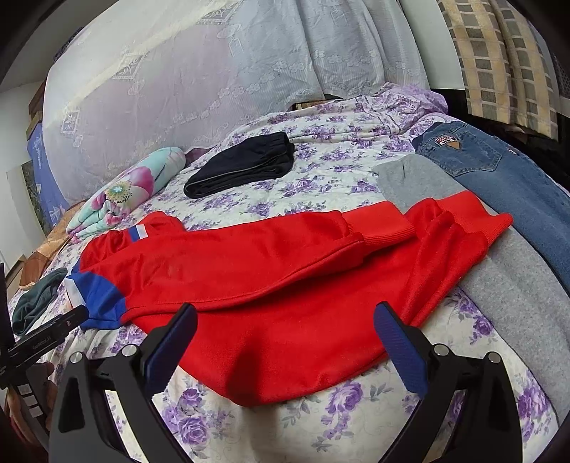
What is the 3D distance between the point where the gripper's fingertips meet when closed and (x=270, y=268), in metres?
0.06

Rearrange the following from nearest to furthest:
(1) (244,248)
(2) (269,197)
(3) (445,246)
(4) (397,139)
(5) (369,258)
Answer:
(3) (445,246), (5) (369,258), (1) (244,248), (2) (269,197), (4) (397,139)

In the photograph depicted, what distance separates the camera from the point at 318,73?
573 mm

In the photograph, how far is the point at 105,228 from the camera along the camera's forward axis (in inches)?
19.08

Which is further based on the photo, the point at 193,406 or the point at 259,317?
the point at 259,317

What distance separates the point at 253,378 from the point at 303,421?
0.04 meters

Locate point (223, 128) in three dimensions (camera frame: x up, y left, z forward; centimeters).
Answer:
(43.3, 24.0, 72.9)

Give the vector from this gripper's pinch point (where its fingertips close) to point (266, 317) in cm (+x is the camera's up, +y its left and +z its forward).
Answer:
(-1.9, 1.6, 2.4)

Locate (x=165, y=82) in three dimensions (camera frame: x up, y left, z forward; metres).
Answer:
(0.636, 0.484, 0.597)

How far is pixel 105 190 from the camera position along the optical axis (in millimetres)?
459

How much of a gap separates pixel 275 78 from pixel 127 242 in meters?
0.67

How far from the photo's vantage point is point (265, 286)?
162 millimetres

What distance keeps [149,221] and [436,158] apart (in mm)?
501

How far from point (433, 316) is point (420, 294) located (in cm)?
2.4

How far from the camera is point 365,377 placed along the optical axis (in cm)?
10.5

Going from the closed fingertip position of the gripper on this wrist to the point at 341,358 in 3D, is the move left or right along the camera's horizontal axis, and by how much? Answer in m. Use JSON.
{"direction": "right", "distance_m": 0.031}

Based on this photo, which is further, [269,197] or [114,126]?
[114,126]

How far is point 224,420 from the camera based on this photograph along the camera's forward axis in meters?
0.10

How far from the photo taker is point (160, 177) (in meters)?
0.64

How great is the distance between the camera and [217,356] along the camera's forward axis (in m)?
0.13

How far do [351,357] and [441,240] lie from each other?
0.347 feet

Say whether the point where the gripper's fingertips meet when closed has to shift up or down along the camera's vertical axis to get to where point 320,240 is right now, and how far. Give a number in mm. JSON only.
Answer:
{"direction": "up", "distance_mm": 38}

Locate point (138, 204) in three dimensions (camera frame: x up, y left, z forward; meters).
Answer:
(0.109, 0.435, 0.531)

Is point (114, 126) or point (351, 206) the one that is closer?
point (351, 206)

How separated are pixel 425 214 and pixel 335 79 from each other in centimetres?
68.1

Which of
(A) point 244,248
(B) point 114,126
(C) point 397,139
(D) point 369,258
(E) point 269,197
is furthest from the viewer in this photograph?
(B) point 114,126

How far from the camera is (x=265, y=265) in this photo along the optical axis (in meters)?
0.20
